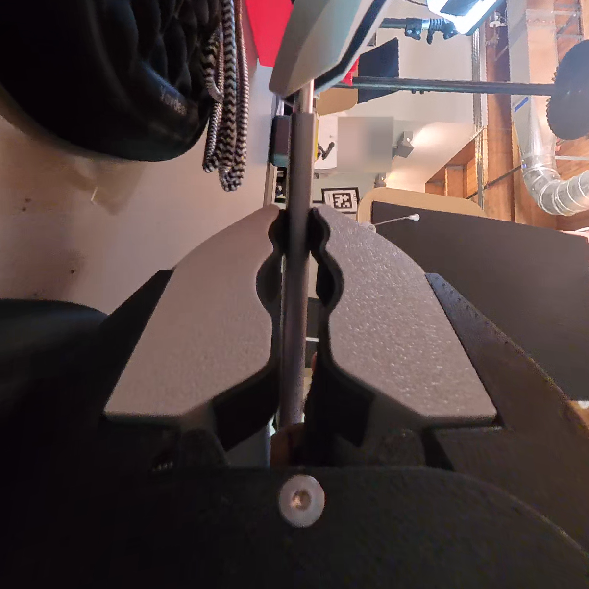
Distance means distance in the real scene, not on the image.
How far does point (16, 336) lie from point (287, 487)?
55mm

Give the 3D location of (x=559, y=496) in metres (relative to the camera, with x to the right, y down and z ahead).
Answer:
(0.037, 0.027, 0.059)

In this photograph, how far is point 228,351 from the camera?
0.077 meters

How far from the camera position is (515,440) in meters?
0.065

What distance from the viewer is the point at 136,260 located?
15.3cm

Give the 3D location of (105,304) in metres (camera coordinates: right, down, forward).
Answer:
(-0.063, 0.002, 0.134)

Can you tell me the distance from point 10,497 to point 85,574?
18 mm

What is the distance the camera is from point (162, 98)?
0.108 m

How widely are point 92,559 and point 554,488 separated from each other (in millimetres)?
60

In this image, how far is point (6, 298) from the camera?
84mm

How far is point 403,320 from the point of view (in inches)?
3.27

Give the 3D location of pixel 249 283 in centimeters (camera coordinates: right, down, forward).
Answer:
(-1.0, -0.4, 9.1)

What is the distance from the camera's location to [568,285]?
2.275ft

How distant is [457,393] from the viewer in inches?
2.80

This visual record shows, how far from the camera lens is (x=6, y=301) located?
8.2 centimetres
